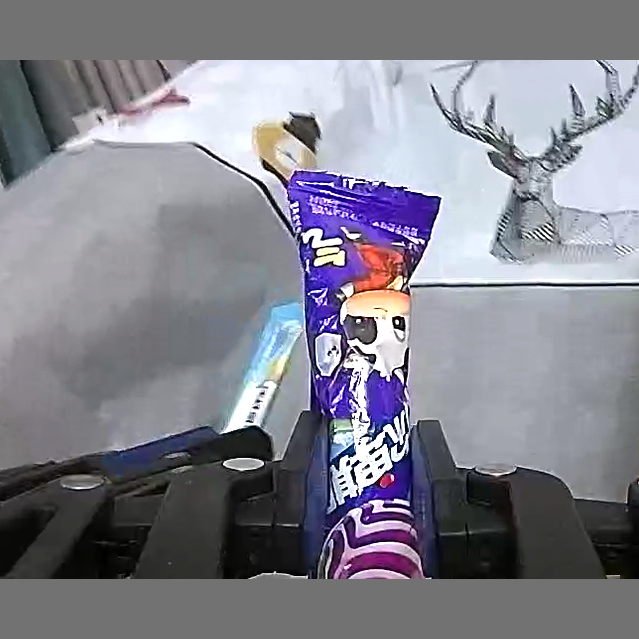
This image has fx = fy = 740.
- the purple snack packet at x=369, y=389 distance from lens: 13 centimetres
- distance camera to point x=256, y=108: 58 centimetres
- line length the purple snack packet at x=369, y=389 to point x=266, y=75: 54 centimetres
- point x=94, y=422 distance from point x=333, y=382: 33 centimetres
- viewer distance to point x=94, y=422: 43 centimetres
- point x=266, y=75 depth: 62 centimetres
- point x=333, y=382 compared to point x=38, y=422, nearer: point x=333, y=382
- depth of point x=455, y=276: 56 centimetres
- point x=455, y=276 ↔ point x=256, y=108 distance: 21 centimetres
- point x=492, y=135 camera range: 62 centimetres
